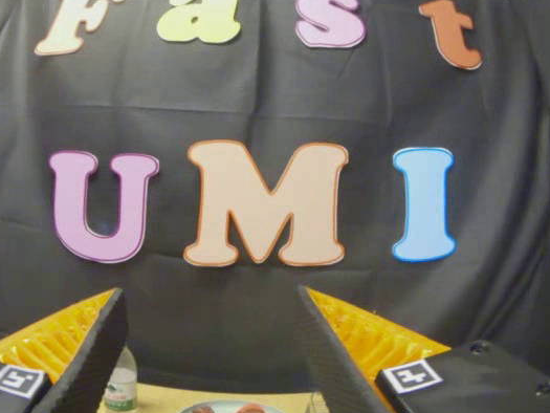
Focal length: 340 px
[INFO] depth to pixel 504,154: 73.9 cm
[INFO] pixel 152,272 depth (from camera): 71.4 cm
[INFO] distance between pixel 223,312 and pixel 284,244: 21.9 cm
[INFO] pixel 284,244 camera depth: 72.1 cm
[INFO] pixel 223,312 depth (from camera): 72.3 cm
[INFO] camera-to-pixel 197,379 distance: 72.6 cm
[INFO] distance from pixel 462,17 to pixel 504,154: 46.8 cm
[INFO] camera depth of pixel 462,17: 75.0 cm
